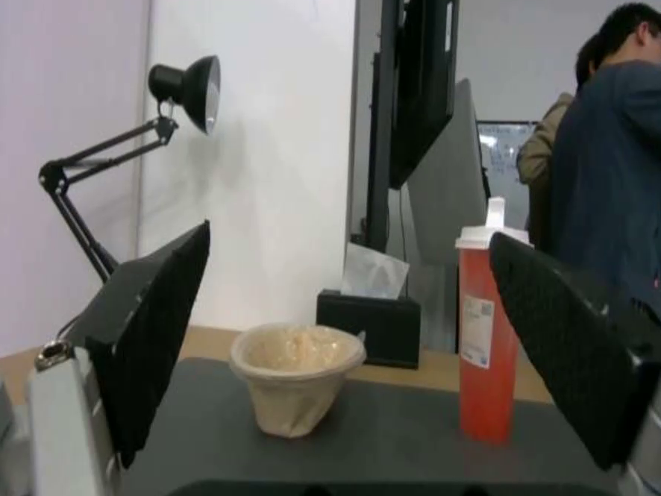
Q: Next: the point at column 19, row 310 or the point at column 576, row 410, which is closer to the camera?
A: point at column 576, row 410
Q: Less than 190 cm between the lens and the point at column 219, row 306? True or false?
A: true
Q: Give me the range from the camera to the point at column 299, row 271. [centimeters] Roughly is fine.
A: 88
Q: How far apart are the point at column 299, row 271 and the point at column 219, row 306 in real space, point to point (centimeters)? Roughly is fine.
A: 21
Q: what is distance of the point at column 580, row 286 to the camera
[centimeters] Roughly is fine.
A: 10
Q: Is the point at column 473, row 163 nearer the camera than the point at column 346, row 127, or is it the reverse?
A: point at column 346, row 127
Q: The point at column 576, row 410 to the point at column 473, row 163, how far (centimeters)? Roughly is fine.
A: 175
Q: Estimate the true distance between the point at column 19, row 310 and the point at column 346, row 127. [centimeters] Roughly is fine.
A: 92
